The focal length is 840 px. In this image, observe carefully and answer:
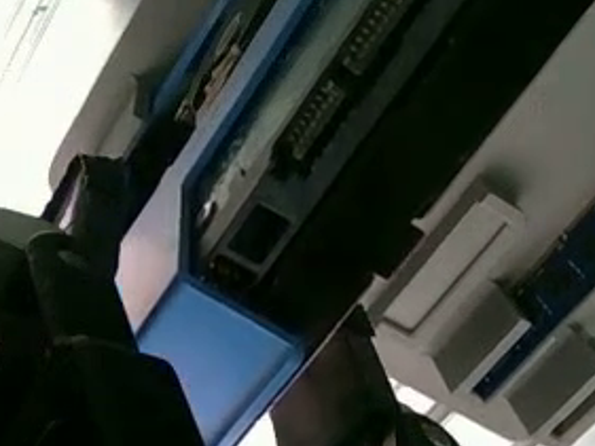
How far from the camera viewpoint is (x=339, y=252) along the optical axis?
117 millimetres

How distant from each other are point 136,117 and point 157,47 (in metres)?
0.031

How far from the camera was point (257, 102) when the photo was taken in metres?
0.129

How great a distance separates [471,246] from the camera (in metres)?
0.284

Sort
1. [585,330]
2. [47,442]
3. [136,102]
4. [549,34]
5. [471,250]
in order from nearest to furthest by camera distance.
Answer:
1. [47,442]
2. [549,34]
3. [136,102]
4. [471,250]
5. [585,330]

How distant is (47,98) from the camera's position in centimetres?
25.9

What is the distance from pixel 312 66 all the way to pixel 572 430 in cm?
22.7

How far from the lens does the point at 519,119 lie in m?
0.277

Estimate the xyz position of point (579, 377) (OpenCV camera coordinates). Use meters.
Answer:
(0.094, 0.053, 0.299)

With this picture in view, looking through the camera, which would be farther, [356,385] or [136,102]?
[136,102]

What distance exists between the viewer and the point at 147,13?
0.252 metres

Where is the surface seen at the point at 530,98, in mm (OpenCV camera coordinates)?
(69, -37, 275)

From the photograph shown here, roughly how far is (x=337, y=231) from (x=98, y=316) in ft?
0.115

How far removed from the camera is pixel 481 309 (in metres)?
0.299

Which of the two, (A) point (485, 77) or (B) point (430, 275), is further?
(B) point (430, 275)

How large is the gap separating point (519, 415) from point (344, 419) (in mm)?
202

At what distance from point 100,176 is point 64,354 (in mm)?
55

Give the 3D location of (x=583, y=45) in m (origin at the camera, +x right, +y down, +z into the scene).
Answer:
(0.082, -0.051, 0.271)

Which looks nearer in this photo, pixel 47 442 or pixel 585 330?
pixel 47 442

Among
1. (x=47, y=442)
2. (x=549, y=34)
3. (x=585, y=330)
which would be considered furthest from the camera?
(x=585, y=330)

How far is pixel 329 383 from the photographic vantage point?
136 mm

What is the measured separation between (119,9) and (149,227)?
0.136 m

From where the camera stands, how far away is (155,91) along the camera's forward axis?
0.242 meters
